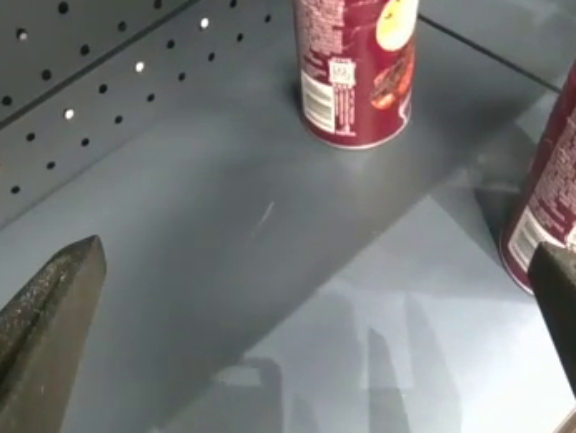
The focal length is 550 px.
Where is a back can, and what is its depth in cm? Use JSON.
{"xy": [357, 62], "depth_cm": 26.8}
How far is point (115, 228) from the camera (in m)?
0.311
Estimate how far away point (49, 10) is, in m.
0.268
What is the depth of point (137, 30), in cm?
30.7
